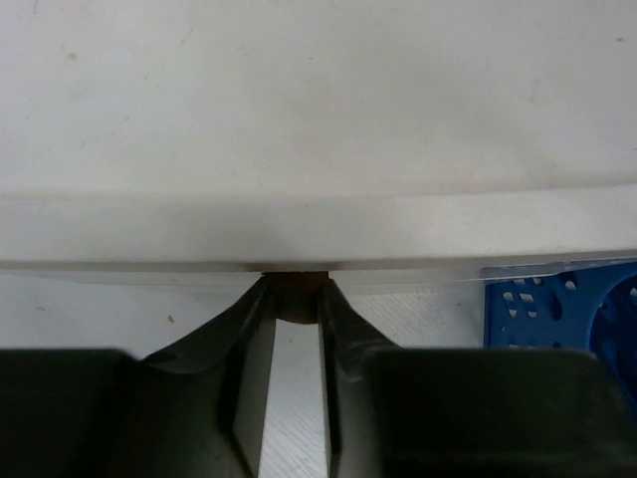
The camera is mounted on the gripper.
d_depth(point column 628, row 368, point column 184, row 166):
0.14 metres
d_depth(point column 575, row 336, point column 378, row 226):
0.12 metres
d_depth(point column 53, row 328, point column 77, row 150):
0.23 metres
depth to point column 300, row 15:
0.11 metres
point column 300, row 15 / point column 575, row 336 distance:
0.21 metres
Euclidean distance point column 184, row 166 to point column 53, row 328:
0.32 metres
